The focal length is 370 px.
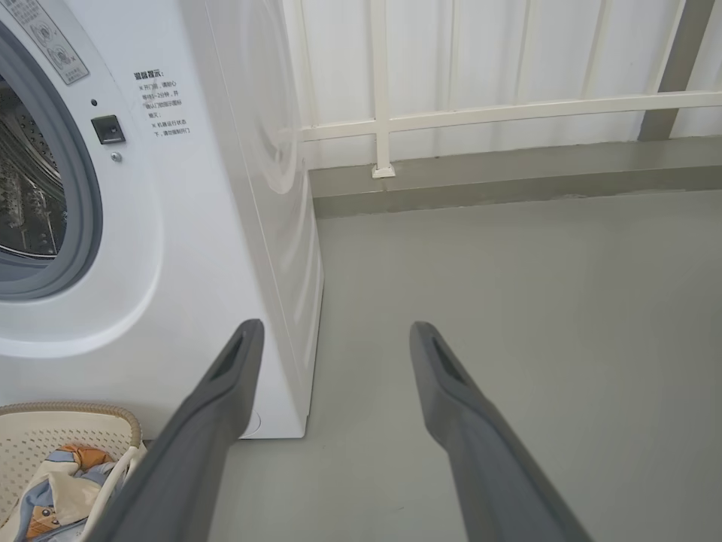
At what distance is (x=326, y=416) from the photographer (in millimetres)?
564

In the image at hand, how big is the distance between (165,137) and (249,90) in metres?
0.116

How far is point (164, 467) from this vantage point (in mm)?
57

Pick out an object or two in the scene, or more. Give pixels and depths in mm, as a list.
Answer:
- grey-brown post (679, 60): 1021 mm
- low grey kerb (520, 161): 1154 mm
- white railing (520, 109): 1036 mm
- white panelled wall (483, 46): 998 mm

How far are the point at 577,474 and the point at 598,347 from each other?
0.782ft

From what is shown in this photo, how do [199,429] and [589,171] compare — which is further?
[589,171]

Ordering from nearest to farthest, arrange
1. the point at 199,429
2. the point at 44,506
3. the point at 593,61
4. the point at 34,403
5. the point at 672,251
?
the point at 199,429, the point at 44,506, the point at 34,403, the point at 672,251, the point at 593,61

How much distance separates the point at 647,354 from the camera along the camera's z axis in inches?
24.35

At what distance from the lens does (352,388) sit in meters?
0.605

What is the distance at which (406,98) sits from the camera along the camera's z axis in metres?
1.064

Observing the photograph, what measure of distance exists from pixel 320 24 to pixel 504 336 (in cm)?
87.1

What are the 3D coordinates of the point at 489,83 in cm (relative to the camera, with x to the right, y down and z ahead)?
(35.0, -51.5, 104.9)

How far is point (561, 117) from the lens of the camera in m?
1.060

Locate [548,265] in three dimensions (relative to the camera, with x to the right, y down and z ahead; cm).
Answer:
(39.7, -1.2, 83.2)

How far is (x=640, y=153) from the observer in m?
1.130

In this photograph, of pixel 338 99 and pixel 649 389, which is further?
pixel 338 99

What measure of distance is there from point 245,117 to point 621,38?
44.40 inches

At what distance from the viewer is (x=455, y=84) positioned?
1.038 m
